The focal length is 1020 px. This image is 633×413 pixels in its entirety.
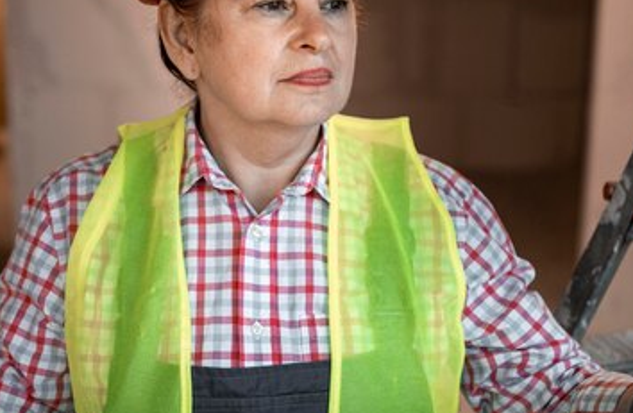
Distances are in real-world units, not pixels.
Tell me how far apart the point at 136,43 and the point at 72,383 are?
2.50 meters

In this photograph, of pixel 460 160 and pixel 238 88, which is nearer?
pixel 238 88

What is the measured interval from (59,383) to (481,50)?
6.33m

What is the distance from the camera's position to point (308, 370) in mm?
1357

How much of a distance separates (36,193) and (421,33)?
613cm

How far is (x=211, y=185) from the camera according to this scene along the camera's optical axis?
144 centimetres

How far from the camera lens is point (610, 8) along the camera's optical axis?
12.5ft

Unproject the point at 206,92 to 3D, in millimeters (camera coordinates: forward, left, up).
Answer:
(1492, 160, 166)

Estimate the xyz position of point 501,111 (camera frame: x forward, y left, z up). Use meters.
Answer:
(7.47, -1.34, 0.69)

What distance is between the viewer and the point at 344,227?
1421mm

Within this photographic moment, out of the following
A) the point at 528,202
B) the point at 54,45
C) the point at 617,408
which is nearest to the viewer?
the point at 617,408

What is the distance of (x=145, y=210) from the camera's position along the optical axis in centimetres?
144

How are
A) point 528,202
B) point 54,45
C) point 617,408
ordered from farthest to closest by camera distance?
1. point 528,202
2. point 54,45
3. point 617,408

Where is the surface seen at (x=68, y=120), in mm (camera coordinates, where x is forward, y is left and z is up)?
(3859, 935, 324)

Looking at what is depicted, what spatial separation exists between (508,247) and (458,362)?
0.20 m

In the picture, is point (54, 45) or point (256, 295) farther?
point (54, 45)

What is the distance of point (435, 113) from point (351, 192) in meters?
6.08

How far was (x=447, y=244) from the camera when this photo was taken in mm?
1415

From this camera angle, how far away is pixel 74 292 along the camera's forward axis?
138cm

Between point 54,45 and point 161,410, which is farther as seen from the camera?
point 54,45

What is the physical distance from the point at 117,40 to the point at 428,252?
2.58 metres

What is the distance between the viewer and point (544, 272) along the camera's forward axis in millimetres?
5415

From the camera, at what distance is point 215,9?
140 centimetres
